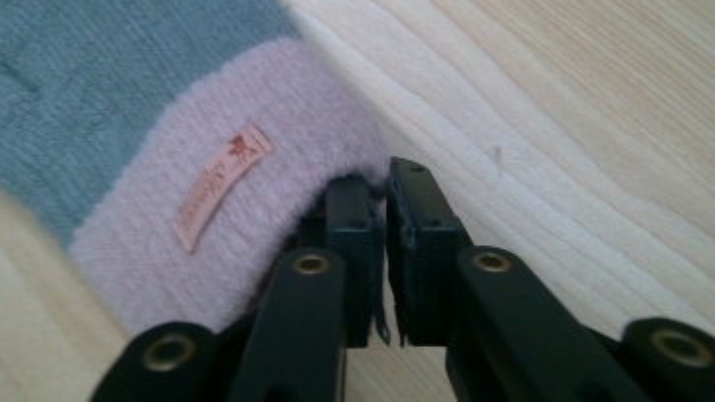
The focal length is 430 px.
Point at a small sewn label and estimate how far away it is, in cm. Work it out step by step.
Position in the image: (246, 149)
Opposite edges: (178, 236), (259, 131)
Size in pixels = sqrt((259 - 178)**2 + (236 - 131)**2) = 133 px
Real size ~ 2.9 cm
Depth = focal length * real size / size in pixels = 430 * 2.9 / 133 = 9.4 cm
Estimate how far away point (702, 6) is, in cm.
15.6
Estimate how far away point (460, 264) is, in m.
0.069
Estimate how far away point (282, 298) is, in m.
0.061
